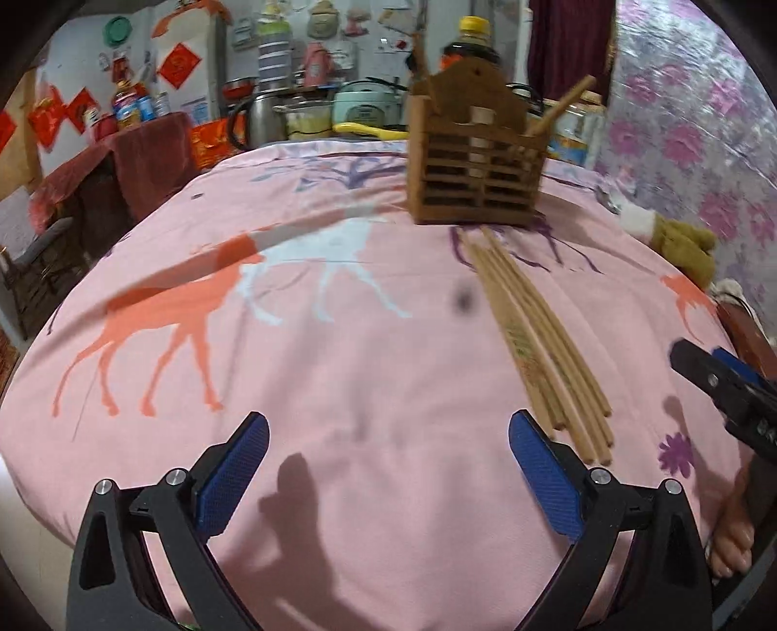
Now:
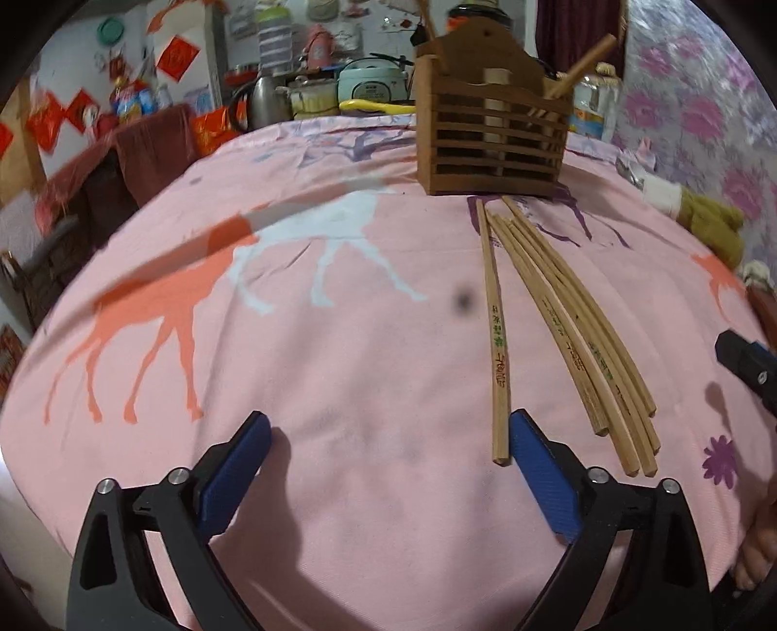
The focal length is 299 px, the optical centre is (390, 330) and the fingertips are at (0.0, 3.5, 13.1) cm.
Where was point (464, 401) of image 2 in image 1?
[448, 406]
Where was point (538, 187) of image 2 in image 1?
[515, 216]
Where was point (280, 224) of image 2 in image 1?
[283, 245]
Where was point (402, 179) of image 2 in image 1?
[392, 207]
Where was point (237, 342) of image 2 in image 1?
[250, 349]
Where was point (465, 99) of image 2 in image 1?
[452, 138]
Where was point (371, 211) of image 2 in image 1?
[364, 238]
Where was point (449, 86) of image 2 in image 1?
[439, 125]
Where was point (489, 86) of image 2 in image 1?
[475, 126]
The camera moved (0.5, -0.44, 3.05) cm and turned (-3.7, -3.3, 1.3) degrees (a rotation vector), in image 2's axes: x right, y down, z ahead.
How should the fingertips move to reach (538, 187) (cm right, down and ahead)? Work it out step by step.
Same point in image 1: (515, 216)
Lens distortion: too large to triangulate
Depth by eye ≈ 25.2 cm
Right of the camera ≈ 15.1 cm
Down from the camera ≈ -14.6 cm
From the fingertips = (right, down, depth) - fingertips = (15.1, -14.6, 25.2) - (0.0, 3.5, 13.1) = (15.1, -18.1, 12.1) cm
Is that point where the fingertips would close? no
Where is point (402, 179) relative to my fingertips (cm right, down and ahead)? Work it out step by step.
Same point in image 1: (392, 207)
Lens distortion: small
Without the rotation = (392, 207) rotated by (3.7, 3.3, -1.3) degrees = (406, 183)
Disparity in x = 406 - 402 = 4 px, too small to triangulate
Depth by eye ≈ 27.7 cm
Right of the camera ≈ 1.2 cm
Down from the camera ≈ -15.4 cm
From the fingertips = (right, down, depth) - fingertips = (1.2, -15.4, 27.7) - (0.0, 3.5, 13.1) = (1.2, -18.9, 14.6) cm
Is that point where the fingertips would close? no
